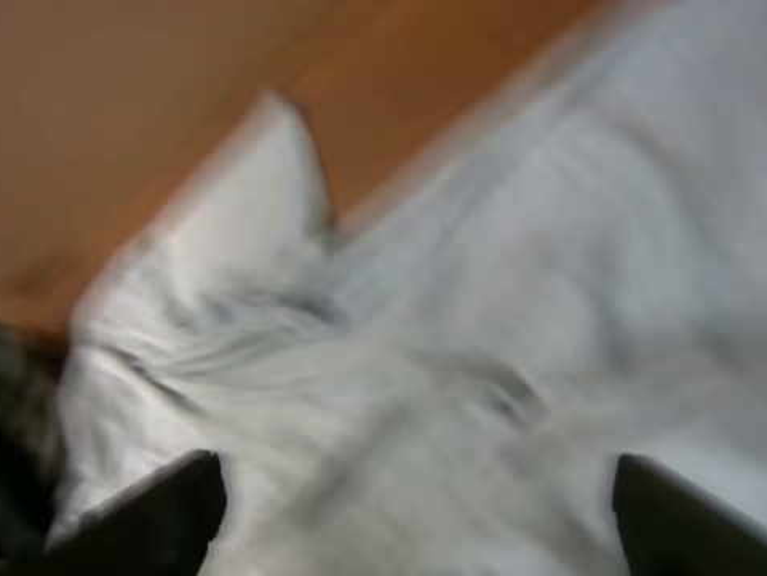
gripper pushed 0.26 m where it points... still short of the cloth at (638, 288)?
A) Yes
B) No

B) No

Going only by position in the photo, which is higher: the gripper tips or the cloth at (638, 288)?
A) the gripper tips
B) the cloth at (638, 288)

B) the cloth at (638, 288)

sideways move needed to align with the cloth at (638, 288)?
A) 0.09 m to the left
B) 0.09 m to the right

B) 0.09 m to the right

